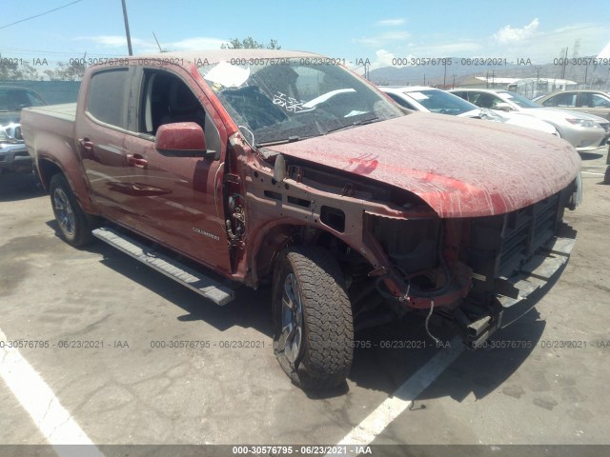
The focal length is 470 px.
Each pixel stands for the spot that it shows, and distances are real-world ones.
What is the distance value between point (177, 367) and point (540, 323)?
2726 millimetres

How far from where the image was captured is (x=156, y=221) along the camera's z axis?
399 centimetres

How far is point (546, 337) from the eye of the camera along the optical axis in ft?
11.3

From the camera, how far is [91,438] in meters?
2.62

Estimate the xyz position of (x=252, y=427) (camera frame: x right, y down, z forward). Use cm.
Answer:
(-30, 112, 266)

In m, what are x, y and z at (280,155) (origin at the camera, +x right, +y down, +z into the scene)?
(-0.14, -0.42, 2.74)

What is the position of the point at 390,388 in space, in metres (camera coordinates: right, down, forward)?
(0.53, 1.00, 2.95)

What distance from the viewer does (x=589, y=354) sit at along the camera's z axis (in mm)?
3246

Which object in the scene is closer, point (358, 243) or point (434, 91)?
point (358, 243)

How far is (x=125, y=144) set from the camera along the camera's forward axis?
13.2 ft

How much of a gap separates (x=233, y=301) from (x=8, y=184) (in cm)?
786

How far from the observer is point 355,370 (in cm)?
313

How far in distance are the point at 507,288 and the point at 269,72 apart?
235 cm

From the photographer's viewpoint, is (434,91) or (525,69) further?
(525,69)

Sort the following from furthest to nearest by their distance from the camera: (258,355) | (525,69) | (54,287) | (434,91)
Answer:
(525,69)
(434,91)
(54,287)
(258,355)

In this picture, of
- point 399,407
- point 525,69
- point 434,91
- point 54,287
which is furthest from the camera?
point 525,69

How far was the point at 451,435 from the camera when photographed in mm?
2553

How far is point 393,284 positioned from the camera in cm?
248

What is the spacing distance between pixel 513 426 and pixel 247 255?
190cm

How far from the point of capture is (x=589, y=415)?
2.67 m

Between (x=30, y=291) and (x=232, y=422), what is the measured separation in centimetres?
291

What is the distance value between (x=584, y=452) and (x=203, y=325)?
266cm
